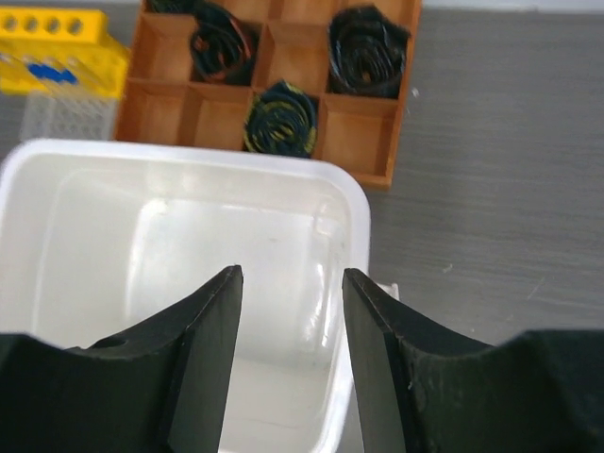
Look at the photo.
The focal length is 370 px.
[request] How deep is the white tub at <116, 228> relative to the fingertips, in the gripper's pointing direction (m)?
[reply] ~0.216 m
